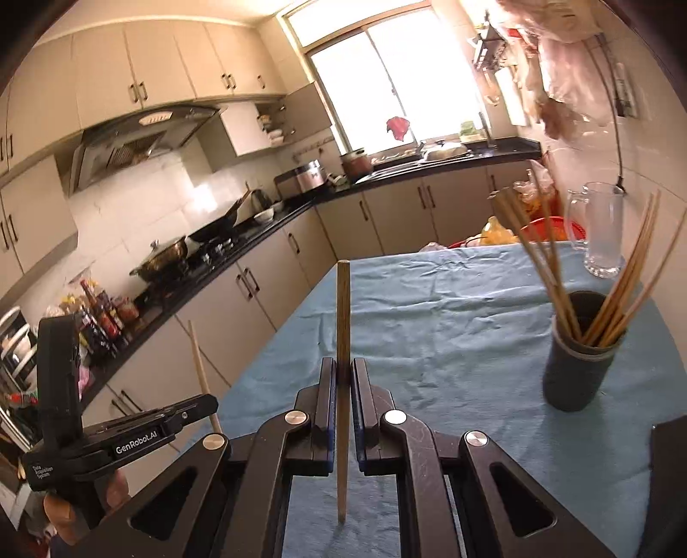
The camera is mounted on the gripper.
Which one is deeper in the image, the blue cloth-covered table @ x=428, y=327 or pixel x=465, y=420?
Answer:
The blue cloth-covered table @ x=428, y=327, it's more distant.
Roughly how far is pixel x=332, y=123 from the blue cloth-covered table @ x=428, y=327 in the actual scene? No need to be exact.
Answer:
1996 millimetres
Along the viewing direction, how far away is pixel x=420, y=80? No need to be exact.
Answer:
1358 millimetres from the camera.
What's the depth to pixel x=332, y=123? No need to be exact.
Answer:
Close to 1767 millimetres.
Please give distance of pixel x=183, y=244 from pixel x=420, y=80. No need to be exact.
Answer:
Just about 1894 millimetres.
Nearer to camera: pixel x=381, y=153, or pixel x=470, y=399?
Answer:
Closer: pixel x=470, y=399
What depth would a depth sensor at the camera report for pixel x=183, y=244? No need to be exact.
Answer:
Estimated at 1101 millimetres.
